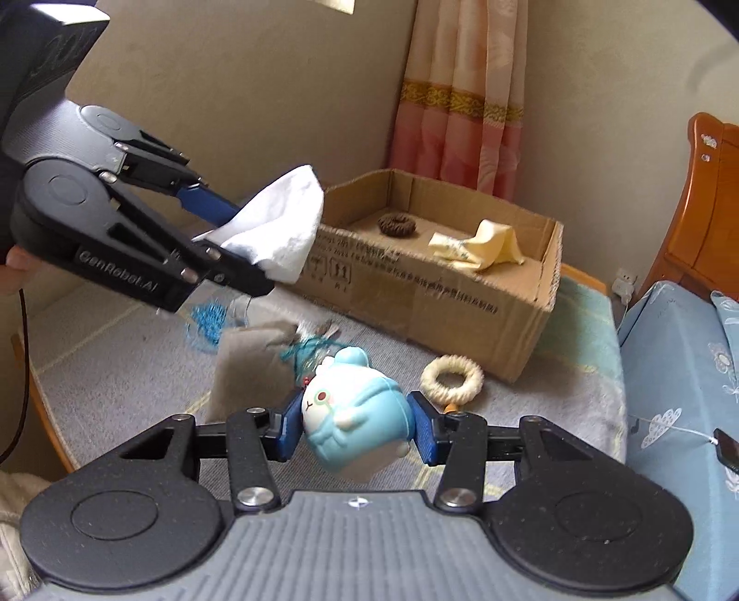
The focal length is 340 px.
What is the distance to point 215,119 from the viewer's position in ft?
1.331

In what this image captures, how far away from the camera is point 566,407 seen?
240 mm

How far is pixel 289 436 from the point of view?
0.100 meters

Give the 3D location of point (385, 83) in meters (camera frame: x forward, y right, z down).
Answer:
(0.721, 0.067, -0.588)

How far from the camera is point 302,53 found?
1.533 feet

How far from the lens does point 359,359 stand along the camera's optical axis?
135mm

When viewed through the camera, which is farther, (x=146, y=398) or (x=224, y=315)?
(x=224, y=315)

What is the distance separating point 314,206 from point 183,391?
16.8 centimetres

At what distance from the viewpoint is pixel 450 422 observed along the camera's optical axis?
0.310 feet

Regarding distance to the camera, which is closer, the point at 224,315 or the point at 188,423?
the point at 188,423

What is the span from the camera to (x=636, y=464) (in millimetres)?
518

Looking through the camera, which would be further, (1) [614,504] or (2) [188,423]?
(2) [188,423]

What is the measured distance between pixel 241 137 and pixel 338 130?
0.274m

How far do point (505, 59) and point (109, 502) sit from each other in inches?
39.92

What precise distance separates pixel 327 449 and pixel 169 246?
0.089 m

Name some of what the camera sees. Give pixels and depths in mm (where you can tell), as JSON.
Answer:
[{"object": "dark brown ring-shaped scrunchie", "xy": [396, 225]}, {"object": "pale yellow crumpled cloth", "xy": [480, 247], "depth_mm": 357}, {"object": "cream fuzzy ring", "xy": [453, 378]}, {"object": "open brown cardboard box", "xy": [415, 296], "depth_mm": 258}, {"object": "grey carpet", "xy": [115, 351], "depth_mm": 248}]

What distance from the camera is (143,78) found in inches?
10.89

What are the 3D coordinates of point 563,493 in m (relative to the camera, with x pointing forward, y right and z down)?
(0.051, 0.039, 0.034)
